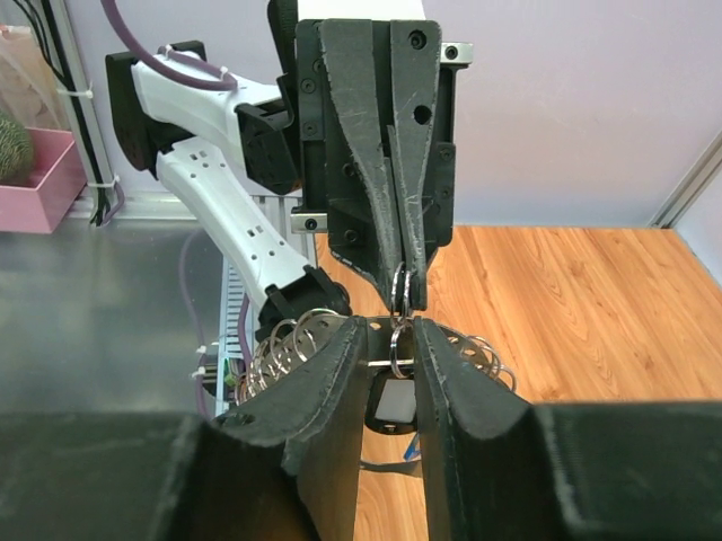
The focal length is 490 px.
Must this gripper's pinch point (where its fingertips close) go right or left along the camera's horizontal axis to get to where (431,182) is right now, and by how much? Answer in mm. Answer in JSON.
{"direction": "right", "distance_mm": 28}

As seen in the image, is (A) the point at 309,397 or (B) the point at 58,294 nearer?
(A) the point at 309,397

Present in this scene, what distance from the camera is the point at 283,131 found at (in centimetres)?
32.0

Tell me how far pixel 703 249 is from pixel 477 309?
51.5 cm

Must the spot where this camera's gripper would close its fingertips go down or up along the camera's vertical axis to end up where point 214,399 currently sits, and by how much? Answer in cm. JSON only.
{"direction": "down", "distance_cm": 12.7}

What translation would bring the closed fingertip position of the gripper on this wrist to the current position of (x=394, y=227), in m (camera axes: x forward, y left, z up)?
(0.019, -0.007, 0.032)

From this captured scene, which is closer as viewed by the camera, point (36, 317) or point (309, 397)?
point (309, 397)

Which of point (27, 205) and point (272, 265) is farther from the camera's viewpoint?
point (27, 205)

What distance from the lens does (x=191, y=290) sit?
2.124 feet

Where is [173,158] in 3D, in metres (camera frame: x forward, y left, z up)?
(0.503, 0.189, 0.114)

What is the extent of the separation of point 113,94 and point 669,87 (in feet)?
2.54

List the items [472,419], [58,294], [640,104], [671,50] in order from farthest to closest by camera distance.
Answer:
[640,104] > [671,50] > [58,294] > [472,419]

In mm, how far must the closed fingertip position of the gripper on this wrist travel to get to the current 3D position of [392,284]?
18

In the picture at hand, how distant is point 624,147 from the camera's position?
800mm

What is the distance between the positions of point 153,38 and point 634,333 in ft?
2.53

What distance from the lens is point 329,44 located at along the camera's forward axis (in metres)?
0.19

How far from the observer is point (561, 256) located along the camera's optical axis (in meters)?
0.80

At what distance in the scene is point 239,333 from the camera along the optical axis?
1.984ft

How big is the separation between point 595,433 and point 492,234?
81.2cm

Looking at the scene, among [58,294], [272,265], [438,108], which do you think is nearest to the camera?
[438,108]

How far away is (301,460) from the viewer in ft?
0.21

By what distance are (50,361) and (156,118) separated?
11.66 inches

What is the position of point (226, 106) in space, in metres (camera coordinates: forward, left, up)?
(0.384, 0.104, 0.128)

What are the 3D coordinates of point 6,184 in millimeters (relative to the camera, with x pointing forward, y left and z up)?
(645, 451, 110)

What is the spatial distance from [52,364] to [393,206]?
53.2 centimetres

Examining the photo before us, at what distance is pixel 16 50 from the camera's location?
669mm

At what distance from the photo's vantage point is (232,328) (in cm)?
61.5
